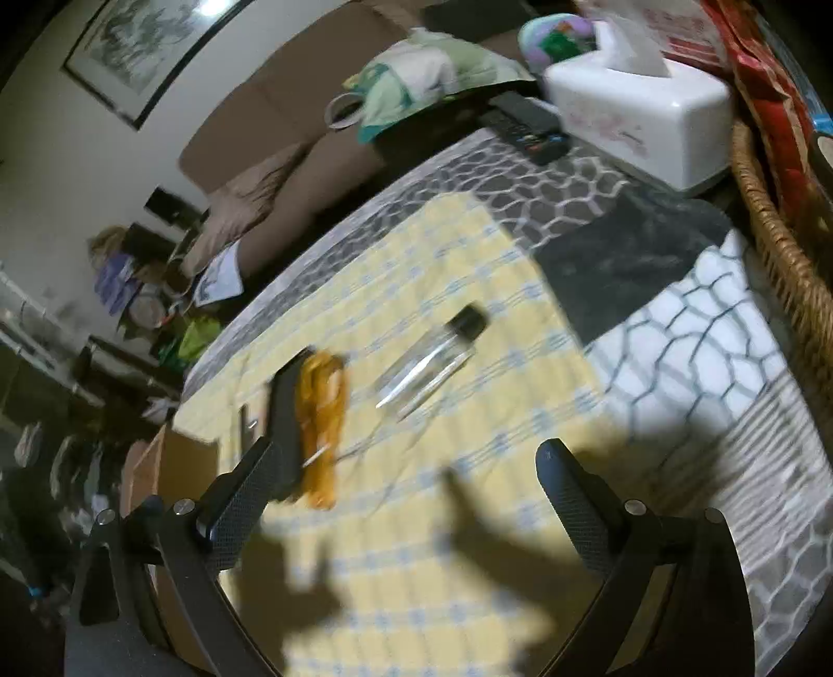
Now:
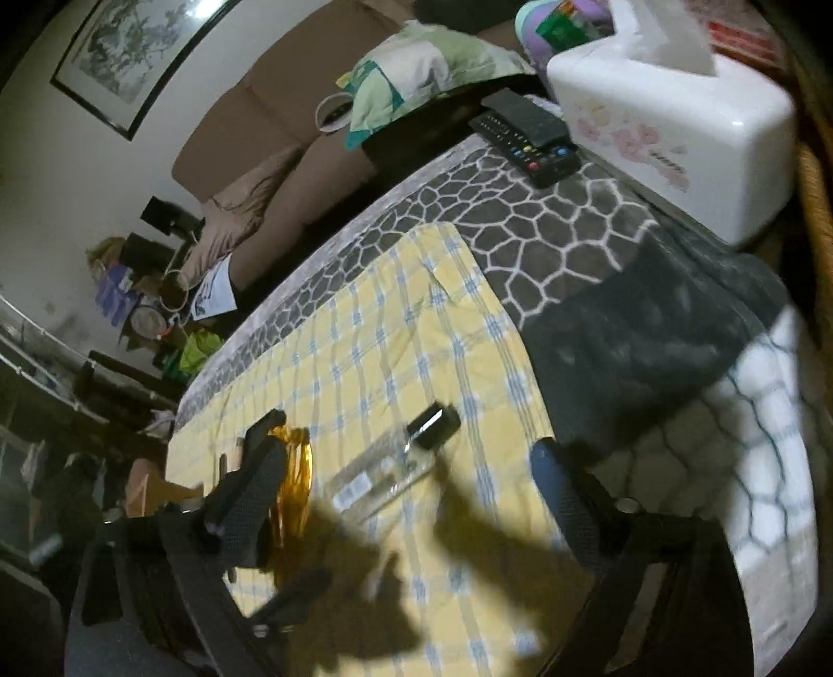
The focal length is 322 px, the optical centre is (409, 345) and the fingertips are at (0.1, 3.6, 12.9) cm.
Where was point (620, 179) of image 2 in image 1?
[601, 156]
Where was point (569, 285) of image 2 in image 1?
[564, 226]
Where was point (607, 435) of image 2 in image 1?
[604, 314]
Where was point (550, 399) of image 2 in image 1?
[559, 295]
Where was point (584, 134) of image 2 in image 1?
[573, 124]
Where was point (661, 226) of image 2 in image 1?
[632, 185]
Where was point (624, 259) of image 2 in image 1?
[605, 207]
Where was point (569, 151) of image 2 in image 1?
[562, 139]
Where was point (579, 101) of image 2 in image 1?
[569, 100]
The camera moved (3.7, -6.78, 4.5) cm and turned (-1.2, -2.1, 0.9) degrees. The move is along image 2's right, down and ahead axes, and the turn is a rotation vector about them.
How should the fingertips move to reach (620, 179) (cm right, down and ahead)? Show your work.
In image 1: (601, 156)
Lens distortion: too large to triangulate
Depth ~ 16.5 cm
Right of the camera ~ 14.7 cm
Down from the camera ~ -11.5 cm
Offset = (right, down, depth) - fingertips = (14.7, -11.5, 16.5) - (0.1, 3.6, 12.9) = (14.6, -15.1, 3.6) cm
Between the fingers? no
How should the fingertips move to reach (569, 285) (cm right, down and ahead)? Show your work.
In image 1: (564, 226)
Lens distortion: too large to triangulate
Depth ~ 17.6 cm
Right of the camera ~ 9.7 cm
Down from the camera ~ -3.6 cm
Offset = (right, down, depth) - fingertips = (9.7, -3.6, 17.6) - (0.1, 3.6, 12.9) = (9.6, -7.2, 4.7) cm
Between the fingers? no
